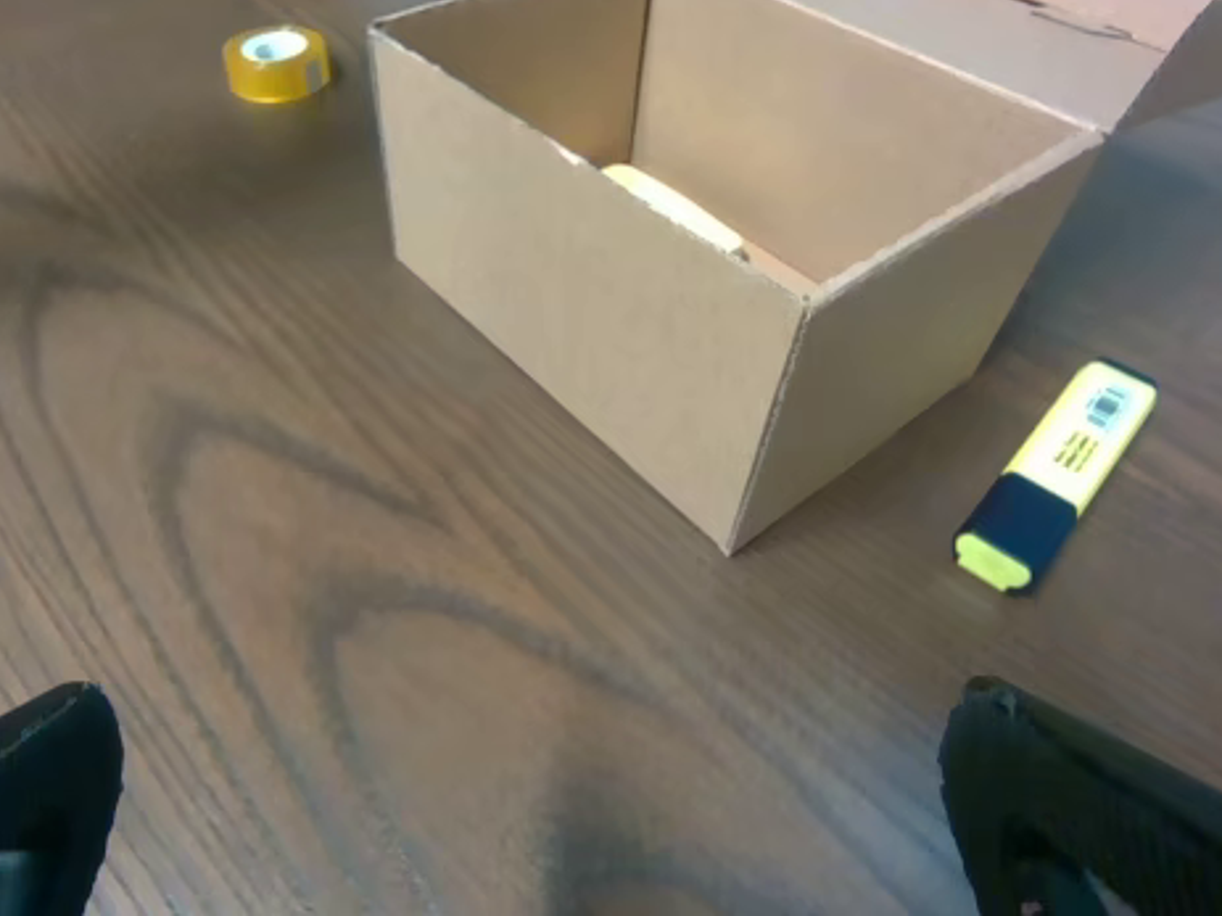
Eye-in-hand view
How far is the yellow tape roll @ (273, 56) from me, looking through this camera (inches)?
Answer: 17.8 in.
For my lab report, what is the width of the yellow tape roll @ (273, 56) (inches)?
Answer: 2.2 in.
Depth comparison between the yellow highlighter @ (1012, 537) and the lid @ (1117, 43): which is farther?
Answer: The lid.
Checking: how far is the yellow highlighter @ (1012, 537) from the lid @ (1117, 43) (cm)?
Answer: 19.7 cm.
